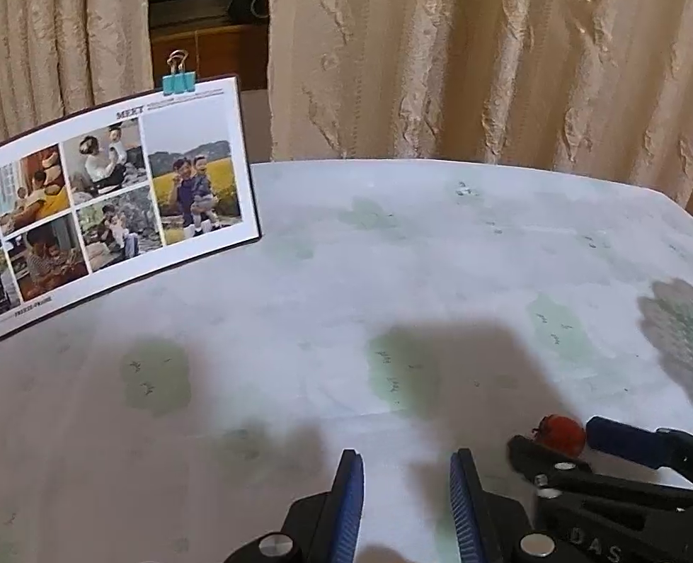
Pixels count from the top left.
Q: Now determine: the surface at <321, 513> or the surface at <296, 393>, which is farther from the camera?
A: the surface at <296, 393>
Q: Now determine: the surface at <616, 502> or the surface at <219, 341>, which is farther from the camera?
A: the surface at <219, 341>
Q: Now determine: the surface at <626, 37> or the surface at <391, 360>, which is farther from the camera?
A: the surface at <626, 37>
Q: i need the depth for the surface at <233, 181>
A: approx. 13.6 inches
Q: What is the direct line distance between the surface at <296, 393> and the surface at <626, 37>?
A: approx. 33.9 inches
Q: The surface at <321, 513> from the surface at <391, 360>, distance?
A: approx. 6.9 inches
